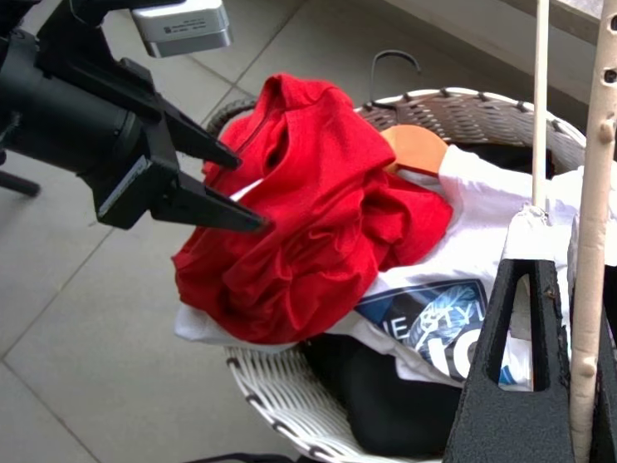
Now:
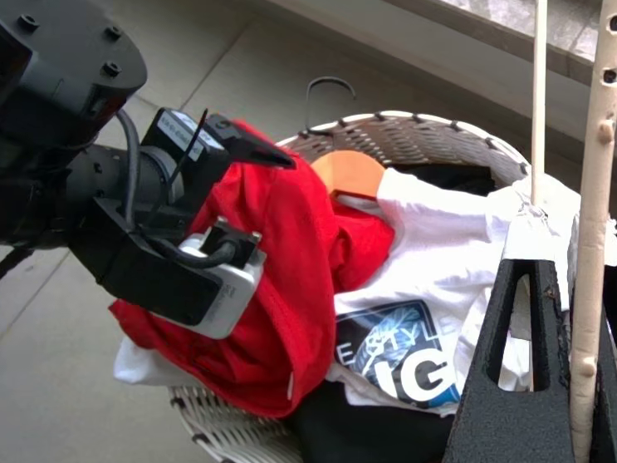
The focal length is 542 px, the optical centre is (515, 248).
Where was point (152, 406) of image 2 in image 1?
[199, 365]
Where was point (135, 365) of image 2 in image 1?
[194, 323]
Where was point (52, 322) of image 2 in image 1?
[110, 277]
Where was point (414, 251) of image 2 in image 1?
[472, 230]
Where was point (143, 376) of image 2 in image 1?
[202, 335]
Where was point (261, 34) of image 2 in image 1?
[321, 7]
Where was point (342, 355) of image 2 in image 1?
[396, 329]
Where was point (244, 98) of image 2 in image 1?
[301, 70]
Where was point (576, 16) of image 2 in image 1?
out of view
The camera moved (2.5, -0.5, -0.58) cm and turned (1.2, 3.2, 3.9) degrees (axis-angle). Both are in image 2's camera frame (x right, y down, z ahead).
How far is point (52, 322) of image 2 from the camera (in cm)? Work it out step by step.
Match in image 1: (110, 277)
Lens distortion: too large to triangulate
Depth by eye ≈ 87.6 cm
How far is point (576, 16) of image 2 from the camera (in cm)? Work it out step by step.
Match in image 1: out of view, so can't triangulate
Depth by eye ≈ 58.6 cm
